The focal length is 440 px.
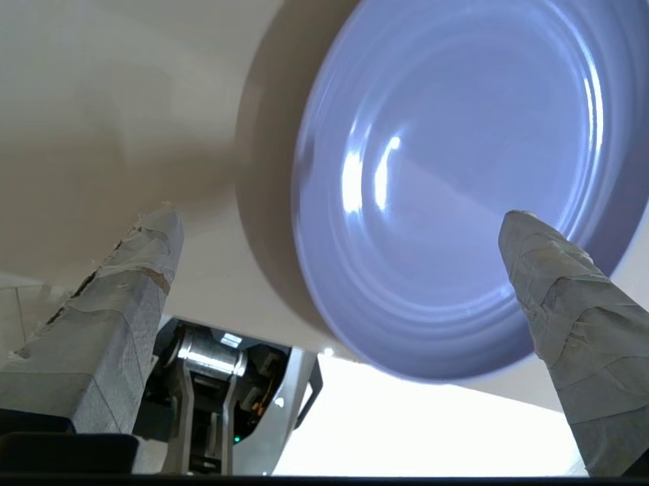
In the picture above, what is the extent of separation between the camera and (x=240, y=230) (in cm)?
16.9

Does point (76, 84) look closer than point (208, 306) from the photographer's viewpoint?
Yes

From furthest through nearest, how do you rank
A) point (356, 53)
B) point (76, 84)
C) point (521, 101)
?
point (521, 101), point (356, 53), point (76, 84)

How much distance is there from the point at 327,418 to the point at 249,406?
19.36 inches

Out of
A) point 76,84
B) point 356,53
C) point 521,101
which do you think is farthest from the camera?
point 521,101

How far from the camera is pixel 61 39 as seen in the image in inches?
5.02

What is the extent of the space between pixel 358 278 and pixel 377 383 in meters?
1.35

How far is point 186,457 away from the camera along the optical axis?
2.623ft

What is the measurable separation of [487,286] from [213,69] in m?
0.17

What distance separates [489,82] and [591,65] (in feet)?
0.20

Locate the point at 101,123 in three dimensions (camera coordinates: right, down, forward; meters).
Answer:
(-0.072, -0.039, 0.138)

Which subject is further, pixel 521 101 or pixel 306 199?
pixel 521 101

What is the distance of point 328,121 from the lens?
16.3 cm

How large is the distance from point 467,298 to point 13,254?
198 mm

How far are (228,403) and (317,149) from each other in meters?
0.88

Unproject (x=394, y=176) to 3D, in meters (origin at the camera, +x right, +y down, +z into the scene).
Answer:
(0.030, -0.028, 0.189)

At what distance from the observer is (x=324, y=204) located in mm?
174

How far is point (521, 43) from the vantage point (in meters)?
0.19

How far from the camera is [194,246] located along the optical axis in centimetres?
16.3

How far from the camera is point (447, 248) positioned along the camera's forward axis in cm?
21.4

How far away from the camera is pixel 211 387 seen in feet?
3.17

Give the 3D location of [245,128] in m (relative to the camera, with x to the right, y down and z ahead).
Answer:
(-0.029, -0.041, 0.158)

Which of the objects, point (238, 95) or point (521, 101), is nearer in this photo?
point (238, 95)
